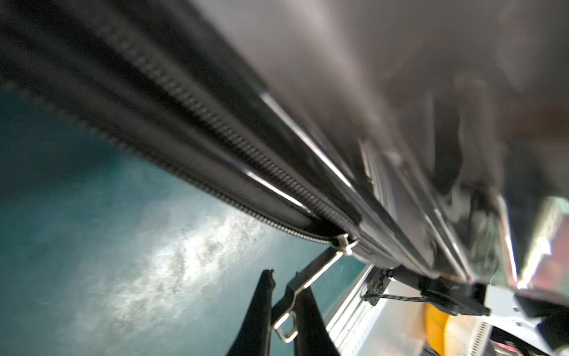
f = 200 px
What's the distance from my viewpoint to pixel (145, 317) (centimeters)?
15

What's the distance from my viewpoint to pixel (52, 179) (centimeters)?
12

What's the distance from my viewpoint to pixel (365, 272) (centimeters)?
38

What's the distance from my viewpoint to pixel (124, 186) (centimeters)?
14

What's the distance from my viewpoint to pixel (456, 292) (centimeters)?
34

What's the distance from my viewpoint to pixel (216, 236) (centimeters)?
18

